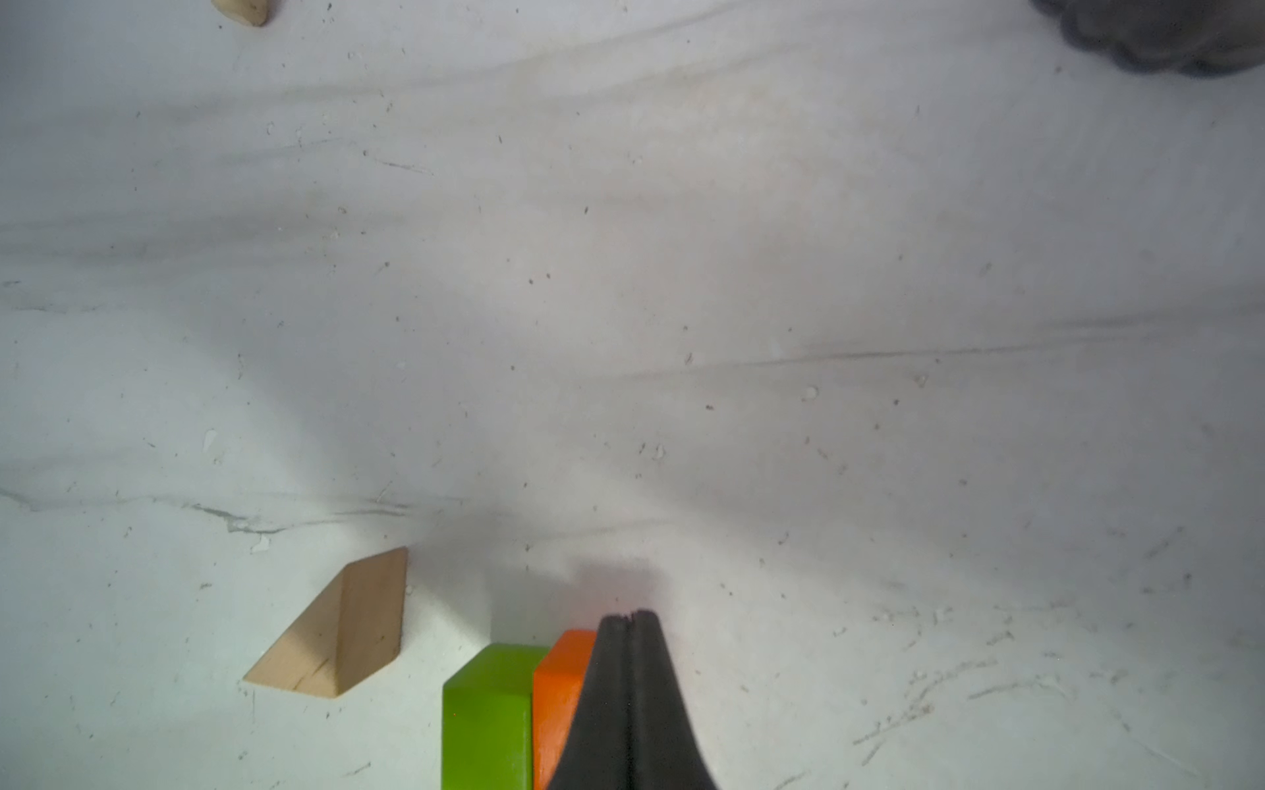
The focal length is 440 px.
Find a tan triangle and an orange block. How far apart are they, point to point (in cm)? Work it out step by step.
Tan triangle: at (340, 643), depth: about 14.9 cm
Orange block: at (560, 673), depth: about 13.0 cm
Difference in the image plane: about 7.7 cm
Depth difference = 14.9 - 13.0 = 1.9 cm
Distance = sqrt(difference in the image plane^2 + depth difference^2) = sqrt(7.7^2 + 1.9^2) = 7.9 cm
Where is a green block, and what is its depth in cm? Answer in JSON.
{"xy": [485, 761], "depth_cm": 13.1}
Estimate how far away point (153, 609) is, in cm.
20.3
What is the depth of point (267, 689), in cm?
18.5
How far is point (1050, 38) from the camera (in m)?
0.14
